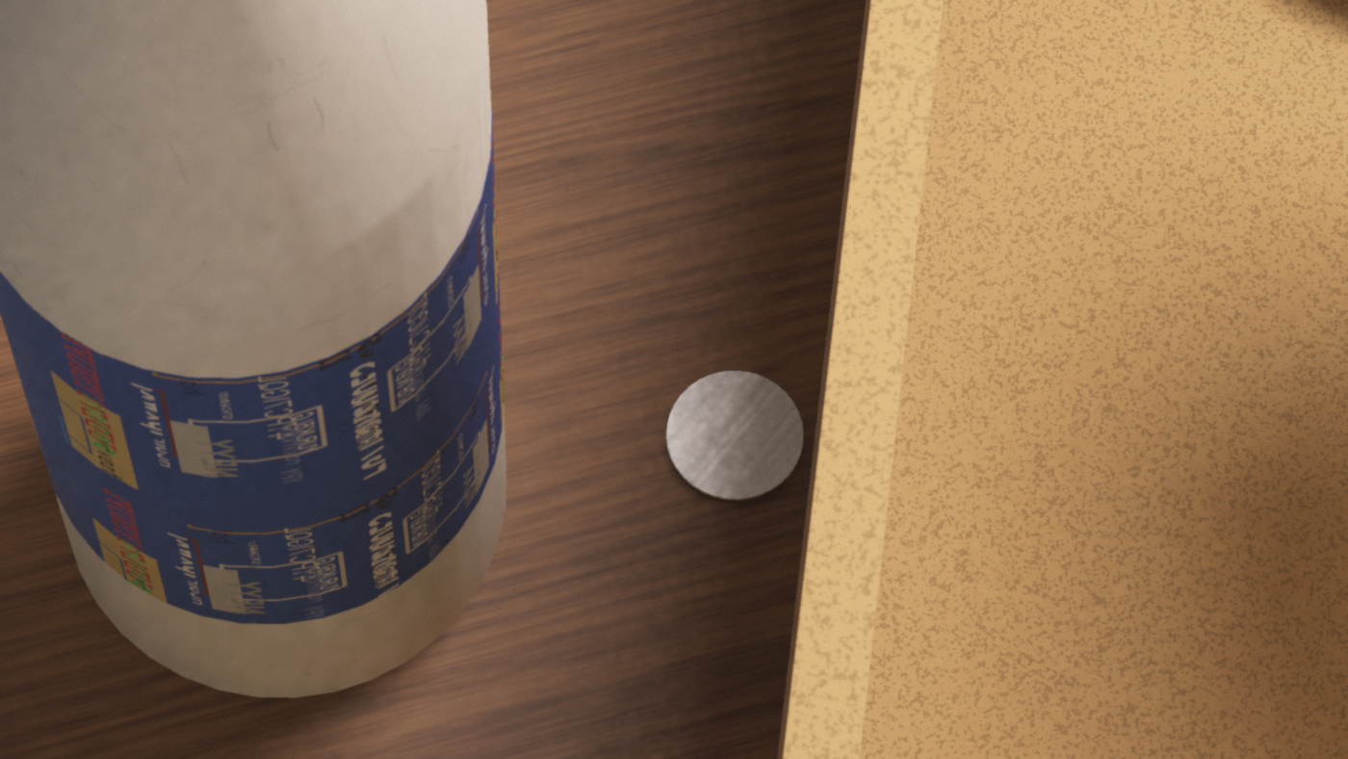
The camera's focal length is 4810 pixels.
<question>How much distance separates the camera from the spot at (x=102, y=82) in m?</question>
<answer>0.617 meters</answer>
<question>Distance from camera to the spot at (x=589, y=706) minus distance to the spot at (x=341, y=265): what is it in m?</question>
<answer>0.166 meters</answer>
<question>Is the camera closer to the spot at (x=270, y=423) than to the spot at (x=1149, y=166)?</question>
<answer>yes</answer>
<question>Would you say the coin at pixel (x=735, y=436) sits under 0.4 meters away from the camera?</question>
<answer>no</answer>
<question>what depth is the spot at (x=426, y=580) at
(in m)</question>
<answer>0.786 meters</answer>
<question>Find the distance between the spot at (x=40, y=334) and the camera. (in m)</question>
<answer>0.685 meters</answer>
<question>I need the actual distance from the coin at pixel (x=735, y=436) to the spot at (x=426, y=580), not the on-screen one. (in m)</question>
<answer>0.071 meters</answer>
